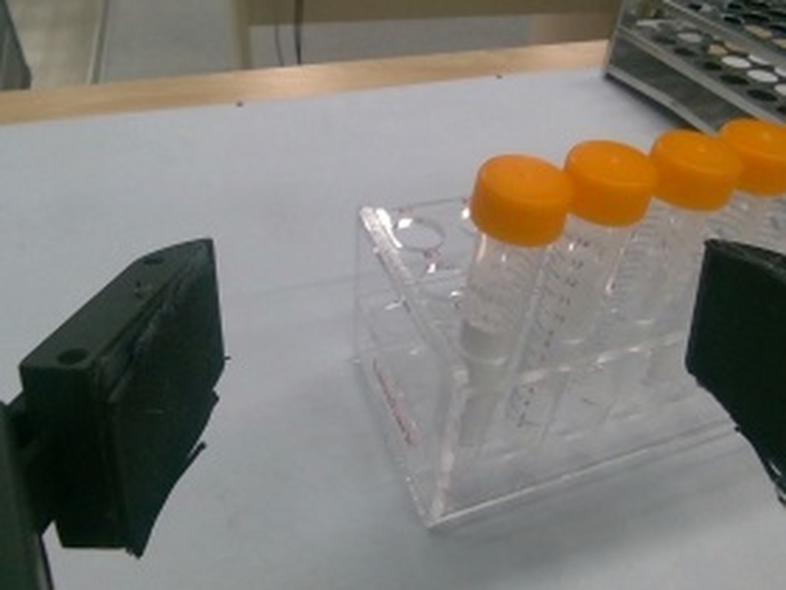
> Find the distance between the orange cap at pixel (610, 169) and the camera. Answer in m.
0.135
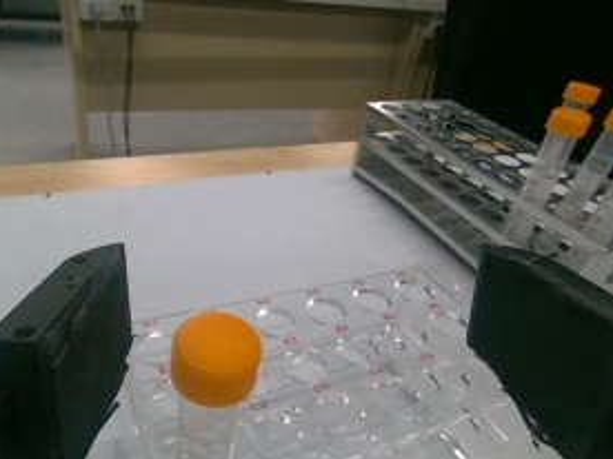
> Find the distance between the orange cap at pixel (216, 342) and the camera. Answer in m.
0.110
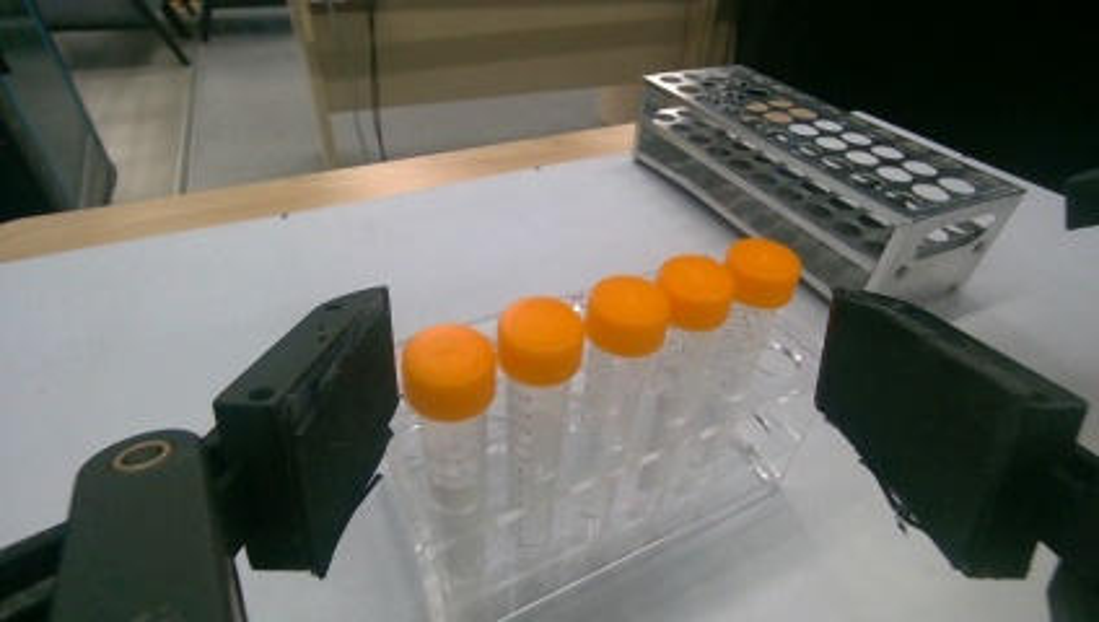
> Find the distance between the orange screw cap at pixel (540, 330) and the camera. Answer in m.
0.130
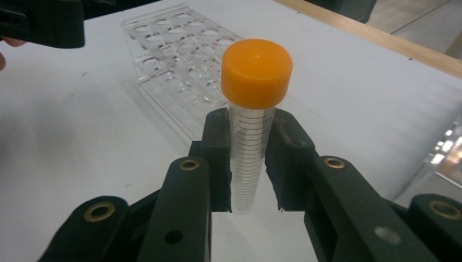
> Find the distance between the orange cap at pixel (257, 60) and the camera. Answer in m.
0.061
